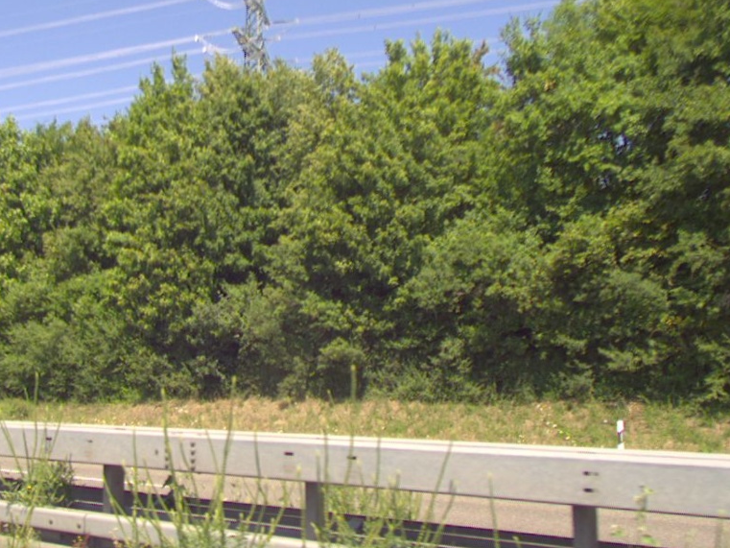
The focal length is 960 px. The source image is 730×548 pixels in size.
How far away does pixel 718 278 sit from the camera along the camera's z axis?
25.3 meters

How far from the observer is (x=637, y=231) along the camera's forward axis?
26711 mm

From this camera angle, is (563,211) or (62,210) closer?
(563,211)

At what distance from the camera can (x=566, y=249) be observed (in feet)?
88.3

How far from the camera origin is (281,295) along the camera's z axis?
30.5 meters

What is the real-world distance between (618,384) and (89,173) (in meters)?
22.7

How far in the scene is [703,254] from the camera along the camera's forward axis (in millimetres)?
25545

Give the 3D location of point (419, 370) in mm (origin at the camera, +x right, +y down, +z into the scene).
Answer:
(1567, 2891, 29977)

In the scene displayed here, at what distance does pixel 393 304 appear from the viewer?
98.5 ft

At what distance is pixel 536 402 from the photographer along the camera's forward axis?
27817 millimetres

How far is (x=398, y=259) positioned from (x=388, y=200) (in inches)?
85.2

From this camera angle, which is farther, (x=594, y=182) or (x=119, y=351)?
(x=119, y=351)

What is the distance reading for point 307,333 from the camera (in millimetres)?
31416

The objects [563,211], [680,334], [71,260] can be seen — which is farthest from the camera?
[71,260]

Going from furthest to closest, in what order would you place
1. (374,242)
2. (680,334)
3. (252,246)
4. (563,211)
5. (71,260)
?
1. (71,260)
2. (252,246)
3. (374,242)
4. (563,211)
5. (680,334)

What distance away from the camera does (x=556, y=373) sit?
27.9 metres

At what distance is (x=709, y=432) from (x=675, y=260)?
4.46m

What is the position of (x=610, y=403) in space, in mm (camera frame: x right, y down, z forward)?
(6267, 3357, 26784)

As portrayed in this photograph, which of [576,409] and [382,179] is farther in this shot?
[382,179]

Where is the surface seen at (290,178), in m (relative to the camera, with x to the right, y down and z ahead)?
(-2.81, -3.41, 35.53)

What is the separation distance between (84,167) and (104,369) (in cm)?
959

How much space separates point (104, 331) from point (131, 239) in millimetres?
3800

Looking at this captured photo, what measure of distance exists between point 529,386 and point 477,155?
7557mm
